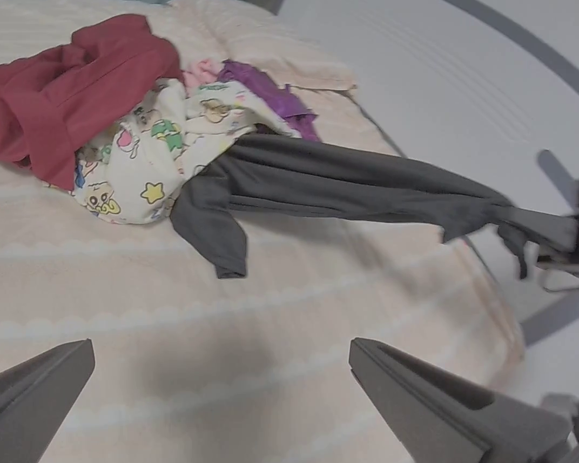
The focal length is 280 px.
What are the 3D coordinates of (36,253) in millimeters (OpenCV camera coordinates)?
(-233, 26, 194)

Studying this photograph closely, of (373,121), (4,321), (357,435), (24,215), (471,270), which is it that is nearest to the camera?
(4,321)

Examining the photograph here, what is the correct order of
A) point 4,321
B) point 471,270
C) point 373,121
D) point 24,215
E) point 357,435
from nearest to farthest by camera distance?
point 4,321, point 24,215, point 357,435, point 471,270, point 373,121

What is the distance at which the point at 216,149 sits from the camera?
0.312m

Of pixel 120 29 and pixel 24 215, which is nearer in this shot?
pixel 24 215

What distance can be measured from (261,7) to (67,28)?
37.03 inches

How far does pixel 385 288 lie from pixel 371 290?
33mm

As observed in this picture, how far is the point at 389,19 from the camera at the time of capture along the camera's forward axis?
686mm

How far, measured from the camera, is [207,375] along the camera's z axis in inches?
8.93

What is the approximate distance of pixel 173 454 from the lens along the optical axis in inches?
6.87

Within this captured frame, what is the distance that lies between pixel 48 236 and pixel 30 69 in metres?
0.215

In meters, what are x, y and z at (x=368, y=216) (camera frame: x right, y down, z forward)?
(0.080, -0.014, 0.286)

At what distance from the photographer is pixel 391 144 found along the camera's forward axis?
760 millimetres

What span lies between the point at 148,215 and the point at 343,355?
26.2 cm

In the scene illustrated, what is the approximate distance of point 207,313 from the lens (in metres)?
0.260

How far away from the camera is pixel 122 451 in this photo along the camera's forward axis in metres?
0.156

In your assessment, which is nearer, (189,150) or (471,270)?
(189,150)

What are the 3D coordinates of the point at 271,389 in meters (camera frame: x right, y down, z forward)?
(-0.011, 0.149, 0.249)

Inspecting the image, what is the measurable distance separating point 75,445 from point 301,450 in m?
0.191

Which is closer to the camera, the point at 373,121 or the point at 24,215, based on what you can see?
the point at 24,215

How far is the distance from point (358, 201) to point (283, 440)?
9.18 inches

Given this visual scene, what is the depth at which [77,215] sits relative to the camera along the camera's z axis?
9.34 inches

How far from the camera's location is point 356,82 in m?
0.817
